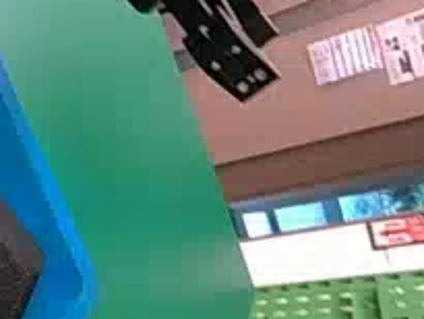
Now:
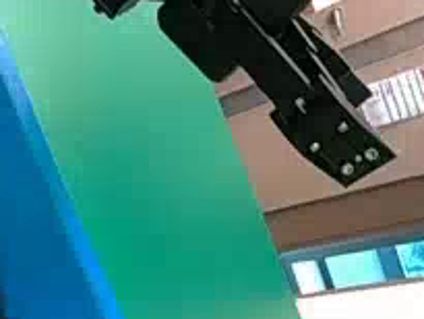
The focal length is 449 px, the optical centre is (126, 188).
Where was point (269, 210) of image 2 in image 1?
[223, 162]
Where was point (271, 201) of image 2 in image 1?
[226, 155]
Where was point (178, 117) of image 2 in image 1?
[132, 63]
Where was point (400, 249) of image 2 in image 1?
[343, 202]
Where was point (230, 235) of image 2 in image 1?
[179, 175]
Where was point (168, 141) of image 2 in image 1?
[122, 85]
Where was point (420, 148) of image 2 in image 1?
[364, 103]
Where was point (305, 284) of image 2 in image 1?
[253, 230]
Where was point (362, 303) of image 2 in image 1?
[300, 244]
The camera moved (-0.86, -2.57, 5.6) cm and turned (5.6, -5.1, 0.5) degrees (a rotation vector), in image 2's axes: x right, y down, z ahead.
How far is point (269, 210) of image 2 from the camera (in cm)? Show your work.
Match in image 1: (223, 162)
Lens distortion: small
Without the rotation = (223, 162) rotated by (-5.6, 5.1, -0.5) degrees = (266, 205)
Shift in y = 205 - 210 = -5 px, too small to triangulate
Depth ≈ 251.5 cm
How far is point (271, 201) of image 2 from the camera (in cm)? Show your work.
Match in image 1: (226, 155)
Lens distortion: small
Without the rotation = (226, 155) rotated by (-5.6, 5.1, -0.5) degrees = (269, 198)
Shift in y = 198 - 201 = -3 px, too small to triangulate
Depth ≈ 249.8 cm
